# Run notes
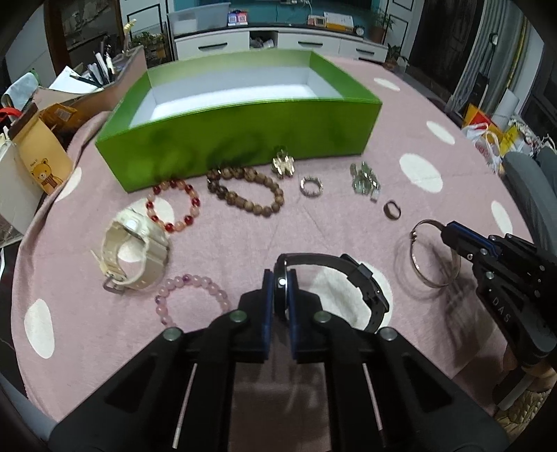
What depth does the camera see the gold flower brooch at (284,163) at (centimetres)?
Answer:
~20.2 cm
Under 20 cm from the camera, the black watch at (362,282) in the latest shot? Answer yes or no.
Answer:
Yes
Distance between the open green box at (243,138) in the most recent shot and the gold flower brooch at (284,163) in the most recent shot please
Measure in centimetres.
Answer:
~4.6 cm
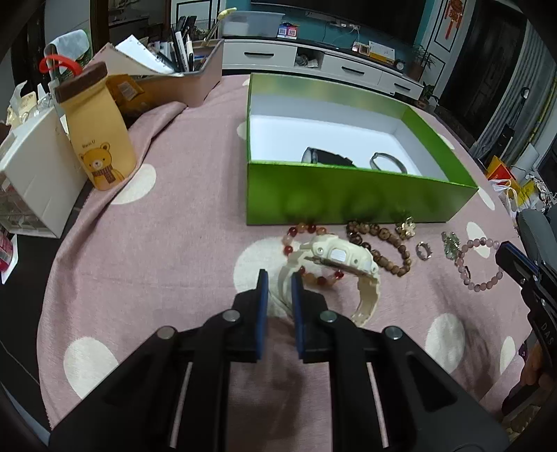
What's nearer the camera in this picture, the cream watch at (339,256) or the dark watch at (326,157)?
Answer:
The cream watch
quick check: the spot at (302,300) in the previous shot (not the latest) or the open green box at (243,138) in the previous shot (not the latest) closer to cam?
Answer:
The spot at (302,300) in the previous shot (not the latest)
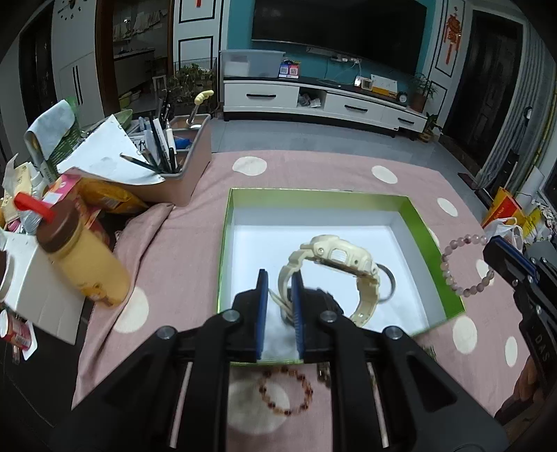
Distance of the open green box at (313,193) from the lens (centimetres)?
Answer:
~28.6 cm
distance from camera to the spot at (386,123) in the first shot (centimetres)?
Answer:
~29.0 cm
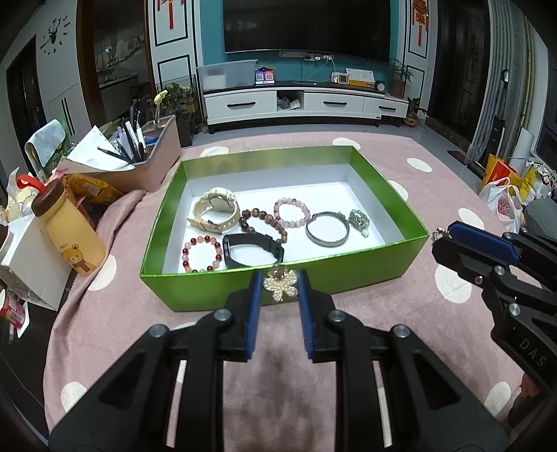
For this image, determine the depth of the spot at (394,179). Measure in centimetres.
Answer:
~38.6 cm
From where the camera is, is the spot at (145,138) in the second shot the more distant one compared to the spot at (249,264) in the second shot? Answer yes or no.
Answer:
Yes
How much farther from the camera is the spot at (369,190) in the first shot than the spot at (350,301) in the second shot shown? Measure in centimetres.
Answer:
3.9 cm
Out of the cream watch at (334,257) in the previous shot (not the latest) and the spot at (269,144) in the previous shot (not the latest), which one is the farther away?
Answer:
The spot at (269,144) in the previous shot (not the latest)
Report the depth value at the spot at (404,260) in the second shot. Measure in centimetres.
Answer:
~19.2 cm
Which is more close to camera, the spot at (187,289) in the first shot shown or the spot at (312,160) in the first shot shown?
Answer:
The spot at (187,289) in the first shot shown
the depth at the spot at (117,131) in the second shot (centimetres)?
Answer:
~16.7 cm
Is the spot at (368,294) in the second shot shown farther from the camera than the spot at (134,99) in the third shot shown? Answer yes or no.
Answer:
No
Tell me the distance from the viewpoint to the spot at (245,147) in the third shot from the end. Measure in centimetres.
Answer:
~25.9 cm
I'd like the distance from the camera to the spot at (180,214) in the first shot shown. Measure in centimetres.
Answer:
~18.1 cm
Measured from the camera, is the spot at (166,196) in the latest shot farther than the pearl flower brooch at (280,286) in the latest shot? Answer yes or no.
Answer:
Yes
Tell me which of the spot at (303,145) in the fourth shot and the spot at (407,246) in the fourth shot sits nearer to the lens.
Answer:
The spot at (407,246) in the fourth shot
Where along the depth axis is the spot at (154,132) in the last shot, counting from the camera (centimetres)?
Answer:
~38.7 cm
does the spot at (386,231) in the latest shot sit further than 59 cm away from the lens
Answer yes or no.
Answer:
No
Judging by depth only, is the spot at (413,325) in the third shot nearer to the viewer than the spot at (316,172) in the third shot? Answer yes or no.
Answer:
Yes
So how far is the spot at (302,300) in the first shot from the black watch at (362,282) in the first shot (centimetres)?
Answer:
~5.5 cm
